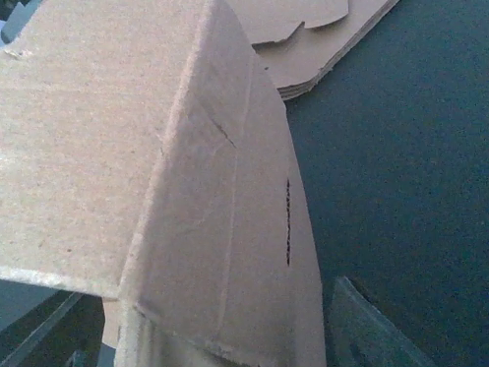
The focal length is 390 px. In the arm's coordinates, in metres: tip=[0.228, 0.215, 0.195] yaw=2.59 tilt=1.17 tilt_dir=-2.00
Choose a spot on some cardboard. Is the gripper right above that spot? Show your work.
Cardboard: pixel (113, 161)
Spot straight below the gripper: (217, 296)
Error right in the image ≈ -0.006 m
Error up in the image ≈ 0.008 m
Image right, in the arm's axes = (cos(yaw), sin(yaw)) = (cos(2.59), sin(2.59)) = (-0.852, 0.524)
Image up, in the arm's axes = (-sin(yaw), cos(yaw)) = (-0.524, -0.852)
Move = error right × image right + error up × image up = -0.006 × (-0.852, 0.524) + 0.008 × (-0.524, -0.852) = (0.001, -0.010) m
New position = tip + move = (0.228, 0.215) + (0.001, -0.010) = (0.229, 0.205) m
Length of the move = √(0.001² + (-0.010)²) = 0.010 m
Lined up (within 0.02 m)? 0.010 < 0.02, so yes
